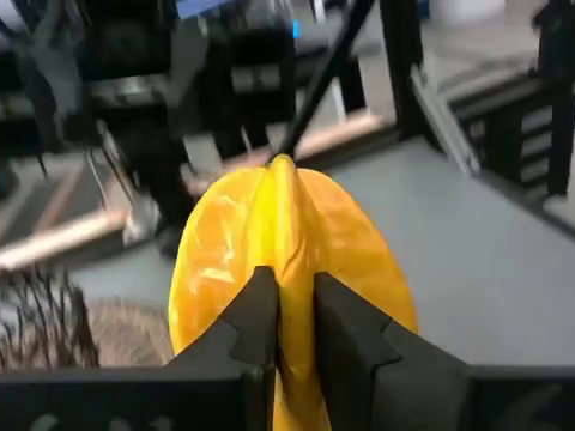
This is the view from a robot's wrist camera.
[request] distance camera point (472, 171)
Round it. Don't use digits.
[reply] eighteen inches
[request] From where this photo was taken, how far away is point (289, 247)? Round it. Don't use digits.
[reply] four inches
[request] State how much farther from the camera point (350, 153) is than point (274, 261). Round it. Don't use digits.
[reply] eighteen inches
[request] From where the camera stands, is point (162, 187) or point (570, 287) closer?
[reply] point (570, 287)
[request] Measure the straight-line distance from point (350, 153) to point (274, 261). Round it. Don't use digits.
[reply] nineteen inches
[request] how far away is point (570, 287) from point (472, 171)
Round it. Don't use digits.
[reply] eight inches
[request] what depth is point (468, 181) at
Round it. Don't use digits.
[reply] eighteen inches
